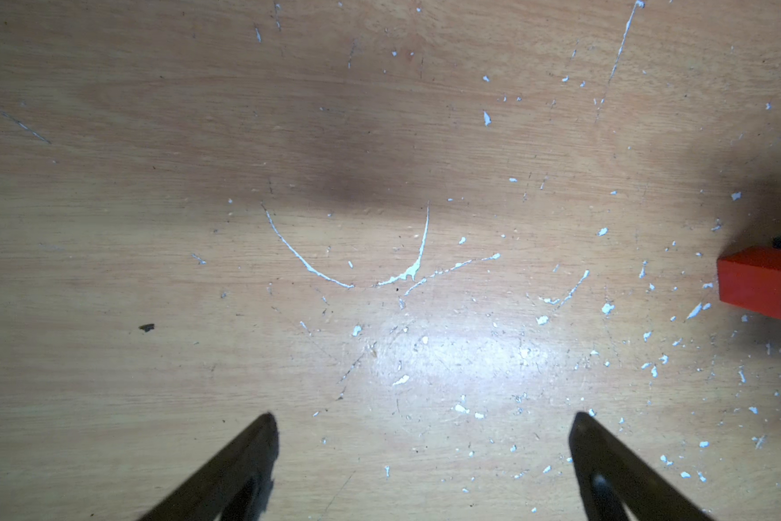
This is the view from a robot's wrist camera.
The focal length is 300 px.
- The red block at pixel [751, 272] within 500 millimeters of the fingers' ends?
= yes
